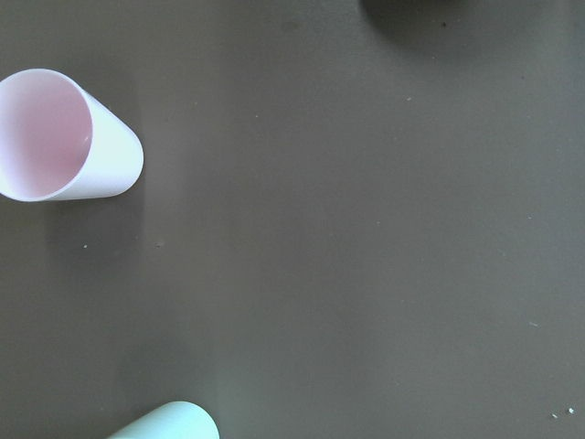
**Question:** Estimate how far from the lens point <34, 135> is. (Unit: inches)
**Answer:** Close to 11.1 in.

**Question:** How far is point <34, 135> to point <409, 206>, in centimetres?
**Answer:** About 25.9 cm apart.

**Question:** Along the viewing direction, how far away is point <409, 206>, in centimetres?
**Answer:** Close to 29.6 cm.

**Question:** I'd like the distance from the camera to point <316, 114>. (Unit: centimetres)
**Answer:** Maybe 30.6 cm.

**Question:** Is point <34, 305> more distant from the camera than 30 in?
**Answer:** no

